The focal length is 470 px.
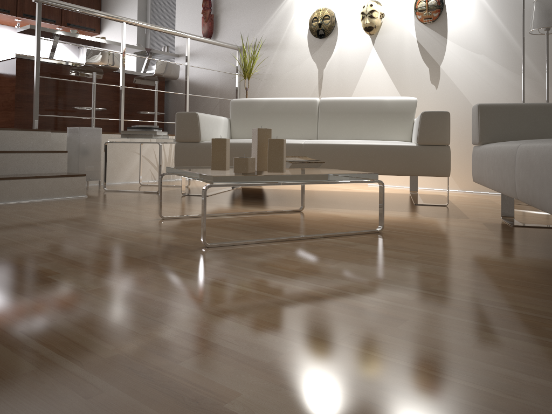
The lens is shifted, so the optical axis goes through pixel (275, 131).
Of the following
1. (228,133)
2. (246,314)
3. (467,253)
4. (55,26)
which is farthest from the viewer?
(55,26)

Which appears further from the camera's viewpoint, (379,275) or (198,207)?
(198,207)

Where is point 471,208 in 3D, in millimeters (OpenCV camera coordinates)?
(1160, 458, 2793)

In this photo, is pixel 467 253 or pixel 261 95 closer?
pixel 467 253

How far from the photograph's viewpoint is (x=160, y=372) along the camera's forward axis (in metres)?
0.74

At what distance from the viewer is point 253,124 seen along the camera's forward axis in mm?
3710

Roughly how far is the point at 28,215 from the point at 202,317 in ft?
5.53

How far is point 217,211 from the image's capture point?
2.54 m

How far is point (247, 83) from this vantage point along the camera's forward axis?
536cm

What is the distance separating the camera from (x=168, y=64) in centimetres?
544

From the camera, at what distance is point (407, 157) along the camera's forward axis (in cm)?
283

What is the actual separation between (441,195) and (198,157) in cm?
184

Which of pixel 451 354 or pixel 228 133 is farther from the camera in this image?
pixel 228 133

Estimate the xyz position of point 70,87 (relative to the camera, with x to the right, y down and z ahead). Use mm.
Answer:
(-2252, -481, 5170)

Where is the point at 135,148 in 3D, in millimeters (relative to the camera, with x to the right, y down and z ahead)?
(-1289, 156, 4317)

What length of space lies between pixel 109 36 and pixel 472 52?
5362 mm

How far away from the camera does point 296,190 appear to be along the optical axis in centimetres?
378

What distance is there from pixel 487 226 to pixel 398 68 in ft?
7.54

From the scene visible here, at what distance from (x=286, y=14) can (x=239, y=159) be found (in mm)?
3474

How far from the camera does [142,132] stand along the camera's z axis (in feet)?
11.7

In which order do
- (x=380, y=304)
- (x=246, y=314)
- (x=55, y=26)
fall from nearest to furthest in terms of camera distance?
(x=246, y=314) < (x=380, y=304) < (x=55, y=26)

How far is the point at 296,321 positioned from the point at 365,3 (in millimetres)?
3820

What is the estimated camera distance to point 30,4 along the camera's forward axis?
649 cm
